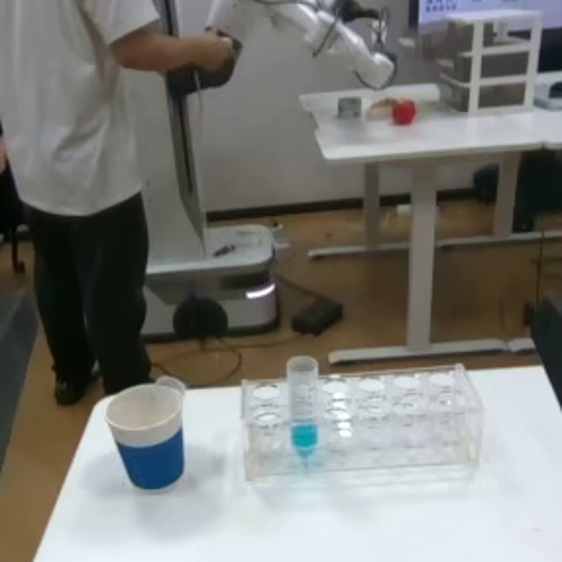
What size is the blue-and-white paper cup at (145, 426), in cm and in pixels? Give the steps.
Physical size ~ 10.4 cm
Endpoints: (145, 386), (145, 488)
Size in pixels = 488 - 386 = 102 px
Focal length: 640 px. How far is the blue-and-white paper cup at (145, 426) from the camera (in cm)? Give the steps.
Distance from the camera = focal length * physical size / size in pixels = 640 * 10.4 / 102 = 65.3 cm
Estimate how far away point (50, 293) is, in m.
1.890
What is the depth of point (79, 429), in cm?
199.3
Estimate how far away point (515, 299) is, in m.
2.447
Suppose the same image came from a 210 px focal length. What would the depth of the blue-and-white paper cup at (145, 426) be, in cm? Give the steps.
Distance from the camera = focal length * physical size / size in pixels = 210 * 10.4 / 102 = 21.4 cm
